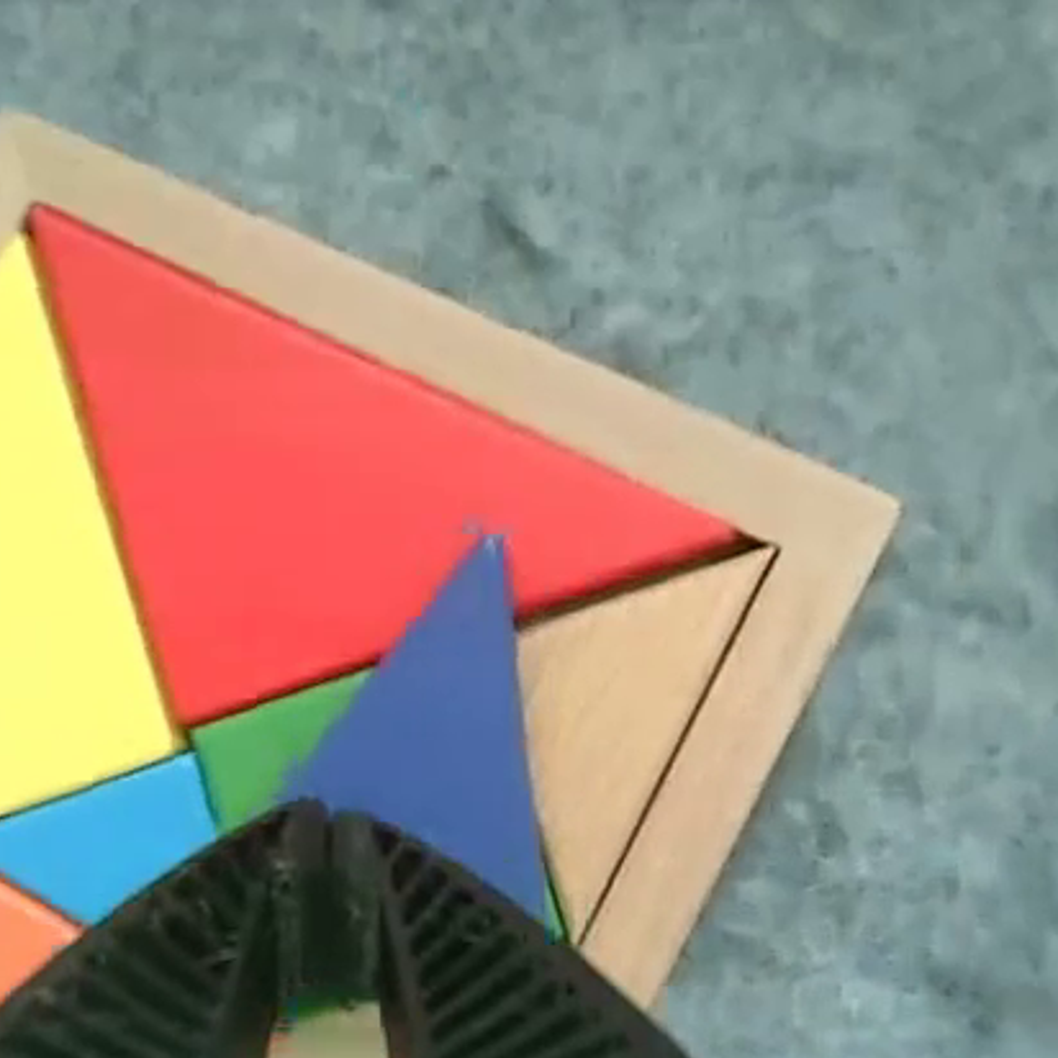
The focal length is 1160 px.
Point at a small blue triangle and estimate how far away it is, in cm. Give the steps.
Pixel: (86, 848)
Endpoints: (12, 883), (209, 813)
Size in pixels = √((209 - 12)² + (883 - 813)²) = 209 px
Actual size ≈ 2.6 cm
Distance = focal length · actual size / size in pixels = 1160 · 2.6 / 209 = 14.4 cm
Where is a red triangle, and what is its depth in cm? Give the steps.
Pixel: (296, 486)
Endpoints: (225, 712), (385, 367)
Size in pixels = √((385 - 225)² + (712 - 367)²) = 380 px
Actual size ≈ 4.5 cm
Distance = focal length · actual size / size in pixels = 1160 · 4.5 / 380 = 13.7 cm
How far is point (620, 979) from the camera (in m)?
0.130
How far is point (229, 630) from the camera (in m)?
0.138
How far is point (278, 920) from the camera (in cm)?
11.1
